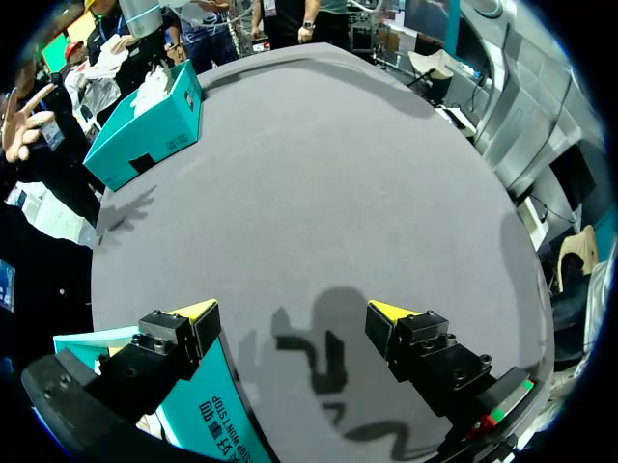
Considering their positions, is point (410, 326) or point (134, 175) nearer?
point (410, 326)

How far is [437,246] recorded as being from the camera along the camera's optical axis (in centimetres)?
25.5

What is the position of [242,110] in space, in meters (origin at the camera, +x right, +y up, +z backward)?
(-0.149, 0.302, -0.432)

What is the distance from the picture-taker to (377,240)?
10.57 inches

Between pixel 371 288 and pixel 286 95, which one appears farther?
pixel 286 95

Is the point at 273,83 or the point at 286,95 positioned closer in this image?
the point at 286,95

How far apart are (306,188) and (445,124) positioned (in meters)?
0.411

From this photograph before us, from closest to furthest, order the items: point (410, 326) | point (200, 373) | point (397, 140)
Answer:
1. point (410, 326)
2. point (200, 373)
3. point (397, 140)

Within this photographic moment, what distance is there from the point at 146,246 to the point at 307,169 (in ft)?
1.069

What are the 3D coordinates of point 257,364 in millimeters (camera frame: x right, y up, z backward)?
(-57, -167, -213)

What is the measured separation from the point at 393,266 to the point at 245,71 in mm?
785

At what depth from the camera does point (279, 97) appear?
1.445ft

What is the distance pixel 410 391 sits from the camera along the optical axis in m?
0.176

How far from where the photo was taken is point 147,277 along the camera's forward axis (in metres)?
0.271

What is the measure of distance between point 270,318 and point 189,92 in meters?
0.565

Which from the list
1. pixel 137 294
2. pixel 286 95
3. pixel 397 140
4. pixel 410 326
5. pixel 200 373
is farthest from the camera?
pixel 286 95

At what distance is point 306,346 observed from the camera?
0.720ft

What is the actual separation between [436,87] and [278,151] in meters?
2.276

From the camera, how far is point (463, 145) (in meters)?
0.339

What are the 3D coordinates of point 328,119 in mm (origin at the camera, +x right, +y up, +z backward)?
(55, 237, -384)

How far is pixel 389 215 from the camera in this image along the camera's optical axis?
283 millimetres

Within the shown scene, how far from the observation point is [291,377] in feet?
0.668

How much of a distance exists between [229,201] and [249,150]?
0.115m
